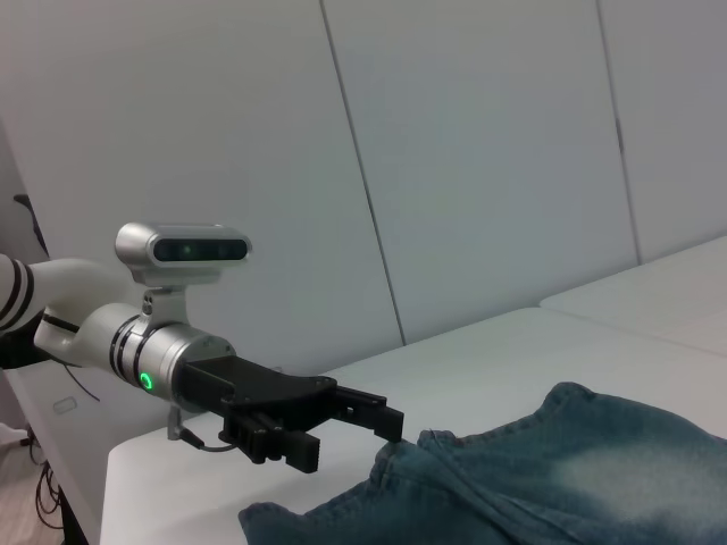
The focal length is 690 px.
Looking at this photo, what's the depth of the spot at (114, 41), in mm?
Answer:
796mm
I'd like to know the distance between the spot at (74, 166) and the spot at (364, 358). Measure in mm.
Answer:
438mm
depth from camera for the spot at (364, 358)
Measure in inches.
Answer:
37.4in
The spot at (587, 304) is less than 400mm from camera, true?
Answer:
No
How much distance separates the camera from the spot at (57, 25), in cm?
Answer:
77.8cm
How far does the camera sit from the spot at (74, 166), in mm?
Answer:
807mm
